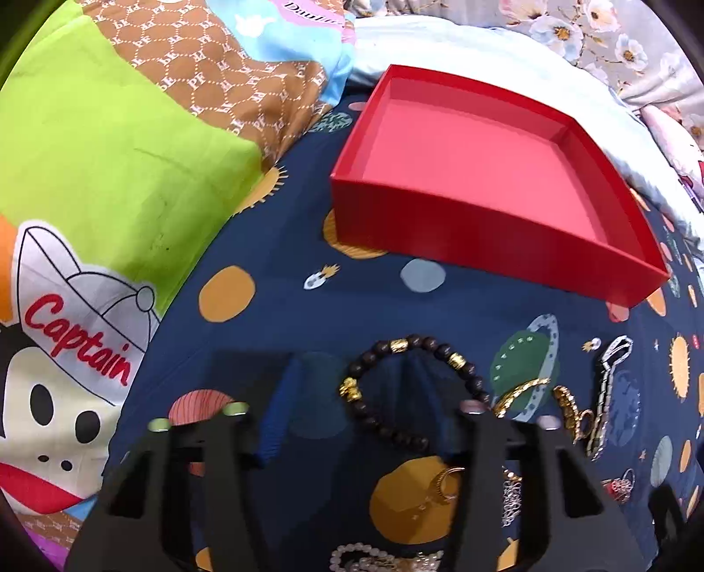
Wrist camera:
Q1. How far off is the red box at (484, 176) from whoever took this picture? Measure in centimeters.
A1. About 19.3 cm.

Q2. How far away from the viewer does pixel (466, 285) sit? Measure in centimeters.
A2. About 14.3 cm.

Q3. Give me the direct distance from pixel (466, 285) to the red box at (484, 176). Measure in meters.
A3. About 0.113 m.

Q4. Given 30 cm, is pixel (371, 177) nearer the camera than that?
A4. Yes.

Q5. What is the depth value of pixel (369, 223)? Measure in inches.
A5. About 5.4 in.

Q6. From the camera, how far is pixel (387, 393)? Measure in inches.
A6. About 4.6 in.

